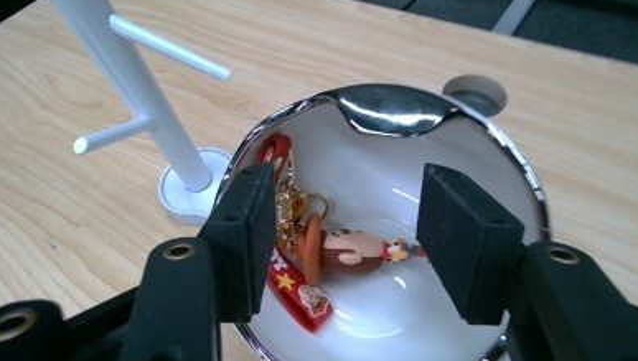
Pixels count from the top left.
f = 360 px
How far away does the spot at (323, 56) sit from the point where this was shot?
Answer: 33.5 cm
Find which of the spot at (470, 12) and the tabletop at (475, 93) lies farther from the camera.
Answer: the spot at (470, 12)
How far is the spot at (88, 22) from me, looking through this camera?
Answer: 14.7 cm
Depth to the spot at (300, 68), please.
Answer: 33.0 cm
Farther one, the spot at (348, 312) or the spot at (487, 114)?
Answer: the spot at (487, 114)
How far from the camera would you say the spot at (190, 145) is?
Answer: 22.6 cm
